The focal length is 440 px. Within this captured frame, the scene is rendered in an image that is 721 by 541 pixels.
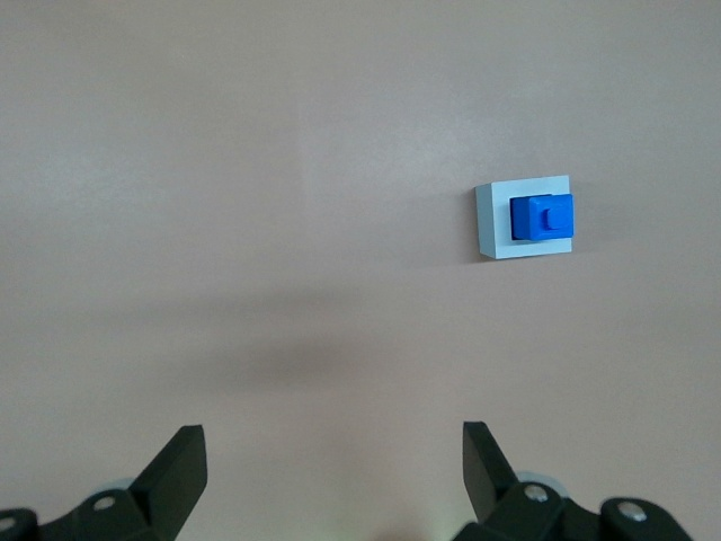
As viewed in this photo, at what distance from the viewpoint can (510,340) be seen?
60.7 centimetres

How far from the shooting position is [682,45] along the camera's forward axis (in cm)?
55.8

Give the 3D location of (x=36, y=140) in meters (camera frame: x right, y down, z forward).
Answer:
(-0.446, -0.177, 0.582)

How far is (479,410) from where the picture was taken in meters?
0.619

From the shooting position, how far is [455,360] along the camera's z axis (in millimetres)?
611

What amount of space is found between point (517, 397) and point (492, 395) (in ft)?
0.117

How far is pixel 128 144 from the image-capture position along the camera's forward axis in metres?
0.581

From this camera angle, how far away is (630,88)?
22.23 inches

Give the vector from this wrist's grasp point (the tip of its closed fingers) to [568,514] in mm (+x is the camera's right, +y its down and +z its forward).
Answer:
(53, -1, -62)

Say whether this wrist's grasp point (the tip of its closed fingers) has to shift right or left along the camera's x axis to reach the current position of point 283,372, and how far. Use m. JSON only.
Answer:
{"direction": "left", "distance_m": 0.107}

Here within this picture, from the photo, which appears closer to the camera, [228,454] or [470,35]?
[470,35]

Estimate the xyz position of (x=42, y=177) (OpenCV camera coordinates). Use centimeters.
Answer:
(-44.3, -12.8, 58.8)

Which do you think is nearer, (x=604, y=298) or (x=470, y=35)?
(x=470, y=35)

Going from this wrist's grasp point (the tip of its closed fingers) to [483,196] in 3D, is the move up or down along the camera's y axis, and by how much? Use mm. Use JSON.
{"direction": "up", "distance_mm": 148}

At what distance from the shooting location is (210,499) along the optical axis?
64.1 centimetres

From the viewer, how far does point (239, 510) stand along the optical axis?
2.108ft

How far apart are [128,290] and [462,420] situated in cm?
50.7

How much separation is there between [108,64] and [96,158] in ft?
0.406

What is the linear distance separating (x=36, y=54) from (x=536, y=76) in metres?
0.659

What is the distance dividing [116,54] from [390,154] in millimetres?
385

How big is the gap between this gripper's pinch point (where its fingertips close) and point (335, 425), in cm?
50.1

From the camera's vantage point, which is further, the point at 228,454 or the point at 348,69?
the point at 228,454

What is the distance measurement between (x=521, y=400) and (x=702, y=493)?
1.003ft

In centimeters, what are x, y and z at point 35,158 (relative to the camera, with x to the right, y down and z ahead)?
(-44.9, -15.4, 58.5)

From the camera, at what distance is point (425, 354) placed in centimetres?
61.1
